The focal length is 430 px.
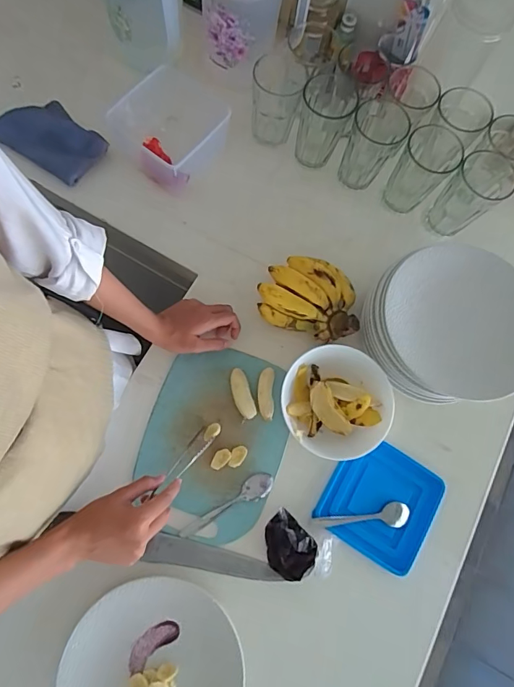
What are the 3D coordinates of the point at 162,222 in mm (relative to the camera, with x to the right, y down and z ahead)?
(-143, -184, 640)

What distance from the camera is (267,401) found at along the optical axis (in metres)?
0.58

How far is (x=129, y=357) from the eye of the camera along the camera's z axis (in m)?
0.61

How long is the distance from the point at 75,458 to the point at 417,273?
46.5 centimetres

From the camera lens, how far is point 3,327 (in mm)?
264

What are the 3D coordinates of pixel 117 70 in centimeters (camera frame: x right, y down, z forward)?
(-23.0, -44.9, 68.1)

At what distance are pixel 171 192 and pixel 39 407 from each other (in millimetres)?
408

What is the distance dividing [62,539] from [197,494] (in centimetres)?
17.4

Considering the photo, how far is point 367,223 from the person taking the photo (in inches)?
27.02

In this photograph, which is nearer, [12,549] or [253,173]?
[12,549]

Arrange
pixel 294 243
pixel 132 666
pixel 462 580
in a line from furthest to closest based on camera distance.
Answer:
1. pixel 462 580
2. pixel 294 243
3. pixel 132 666

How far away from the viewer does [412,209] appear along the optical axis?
27.00 inches

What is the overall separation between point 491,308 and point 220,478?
1.347 feet

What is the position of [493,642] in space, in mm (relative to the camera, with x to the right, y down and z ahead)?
(644, 814, 1235)

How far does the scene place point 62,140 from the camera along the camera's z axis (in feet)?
2.07

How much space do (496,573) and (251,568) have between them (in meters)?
1.09

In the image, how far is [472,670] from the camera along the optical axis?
3.977 ft

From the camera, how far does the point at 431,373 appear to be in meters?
0.55

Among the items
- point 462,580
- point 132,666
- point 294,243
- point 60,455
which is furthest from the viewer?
point 462,580

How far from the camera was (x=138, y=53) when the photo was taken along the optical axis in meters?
0.75

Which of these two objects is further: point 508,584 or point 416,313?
point 508,584

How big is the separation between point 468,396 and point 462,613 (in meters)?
1.04

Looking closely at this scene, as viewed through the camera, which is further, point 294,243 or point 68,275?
point 294,243
